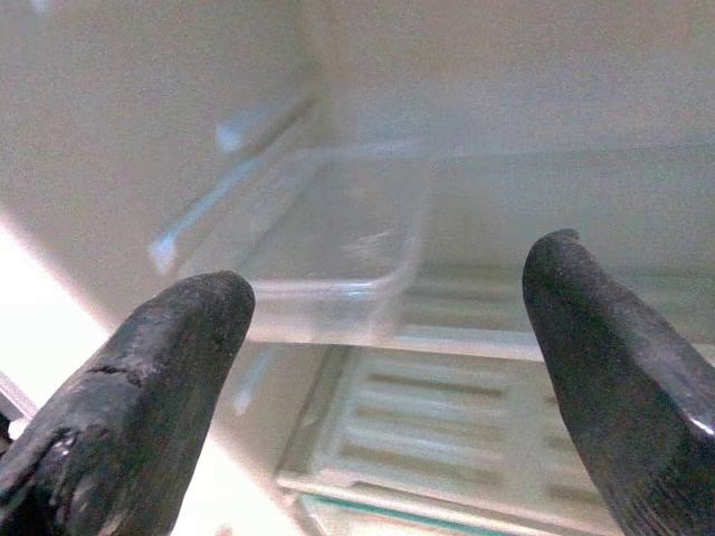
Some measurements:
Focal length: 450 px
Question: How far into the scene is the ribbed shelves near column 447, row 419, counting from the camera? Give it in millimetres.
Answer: 347 mm

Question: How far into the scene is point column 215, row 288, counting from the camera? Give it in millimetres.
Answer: 86 mm

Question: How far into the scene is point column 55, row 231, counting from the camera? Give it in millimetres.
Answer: 182 mm

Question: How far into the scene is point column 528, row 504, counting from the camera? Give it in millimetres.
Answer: 291 mm

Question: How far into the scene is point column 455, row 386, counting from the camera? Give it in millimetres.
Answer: 366 mm

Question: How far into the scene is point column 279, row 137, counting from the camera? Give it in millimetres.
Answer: 336 mm

